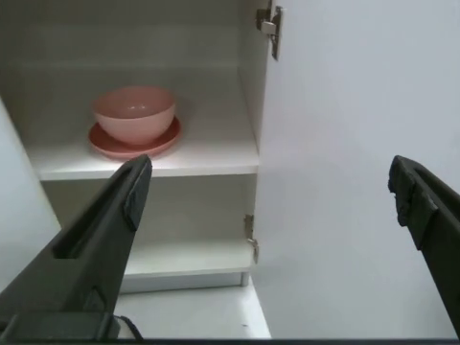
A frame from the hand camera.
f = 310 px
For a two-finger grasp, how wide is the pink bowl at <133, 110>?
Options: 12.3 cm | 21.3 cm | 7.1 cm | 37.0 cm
12.3 cm
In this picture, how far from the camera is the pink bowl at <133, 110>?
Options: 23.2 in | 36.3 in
23.2 in
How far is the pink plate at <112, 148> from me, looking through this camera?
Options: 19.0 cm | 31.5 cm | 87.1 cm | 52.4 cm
52.4 cm
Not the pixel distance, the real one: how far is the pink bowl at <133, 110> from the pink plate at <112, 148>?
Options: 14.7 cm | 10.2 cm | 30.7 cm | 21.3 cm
10.2 cm
